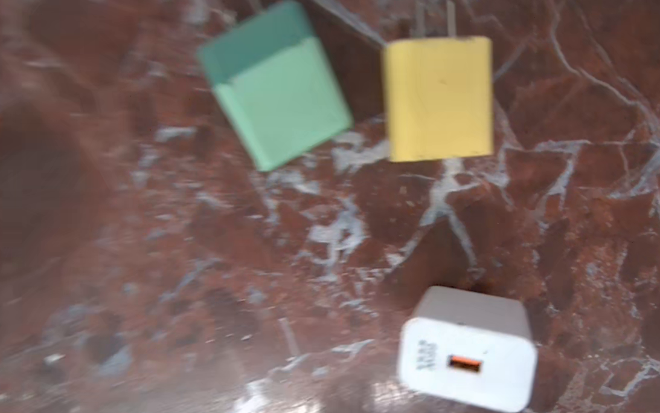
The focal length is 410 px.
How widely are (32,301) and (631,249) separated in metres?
0.290

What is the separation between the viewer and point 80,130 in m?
0.191

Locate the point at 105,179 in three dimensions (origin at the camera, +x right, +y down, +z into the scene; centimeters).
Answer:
(-9.2, -0.9, 19.3)

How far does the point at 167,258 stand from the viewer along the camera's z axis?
19.6cm

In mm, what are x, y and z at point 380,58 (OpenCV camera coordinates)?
(24, -59, 187)

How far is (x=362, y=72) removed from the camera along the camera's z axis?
0.188 meters

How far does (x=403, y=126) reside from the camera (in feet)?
0.540

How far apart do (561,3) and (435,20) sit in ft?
0.194

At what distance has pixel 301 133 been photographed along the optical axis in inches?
6.47

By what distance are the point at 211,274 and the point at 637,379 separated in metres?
0.242

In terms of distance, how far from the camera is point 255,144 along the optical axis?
0.543 ft

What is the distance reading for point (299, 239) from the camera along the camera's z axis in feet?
0.641

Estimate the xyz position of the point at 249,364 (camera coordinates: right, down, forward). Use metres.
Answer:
(-0.039, 0.073, 0.202)

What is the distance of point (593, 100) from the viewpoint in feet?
0.616

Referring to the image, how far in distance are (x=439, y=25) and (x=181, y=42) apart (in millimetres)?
108

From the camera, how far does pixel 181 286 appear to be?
197mm

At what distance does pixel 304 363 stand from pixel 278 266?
48 millimetres

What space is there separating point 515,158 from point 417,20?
7.4 cm
